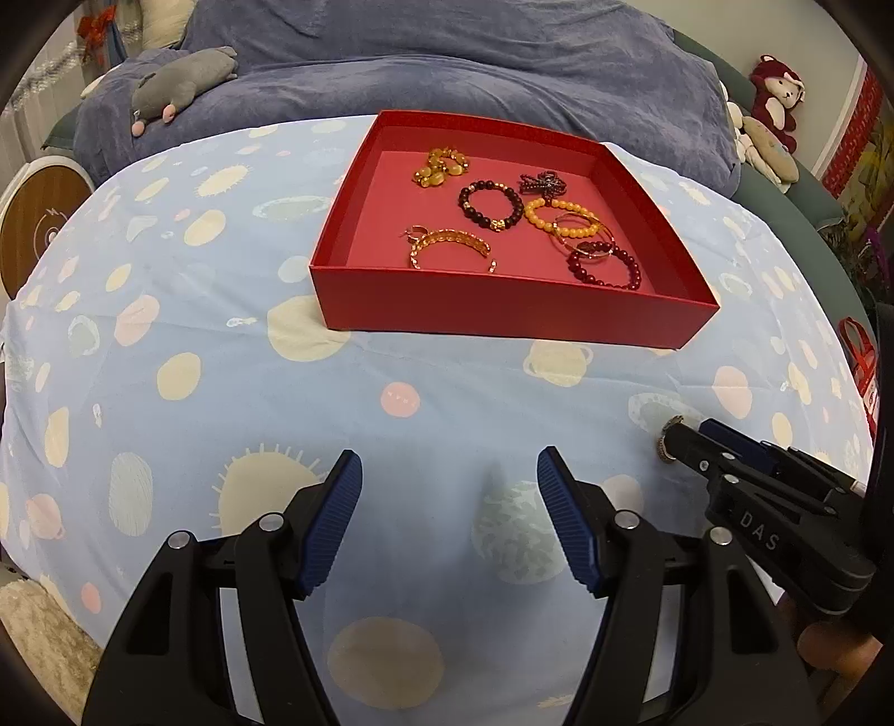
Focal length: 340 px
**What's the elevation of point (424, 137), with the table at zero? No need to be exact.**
19 mm

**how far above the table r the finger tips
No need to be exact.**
29 mm

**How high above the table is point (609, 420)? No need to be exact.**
0 mm

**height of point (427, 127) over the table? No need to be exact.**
31 mm

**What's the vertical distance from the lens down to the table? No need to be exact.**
159 mm

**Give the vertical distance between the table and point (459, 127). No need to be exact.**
34 mm

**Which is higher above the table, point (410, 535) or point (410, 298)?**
Point (410, 298)

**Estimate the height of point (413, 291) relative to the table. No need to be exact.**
36 mm

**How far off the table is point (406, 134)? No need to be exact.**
22 mm

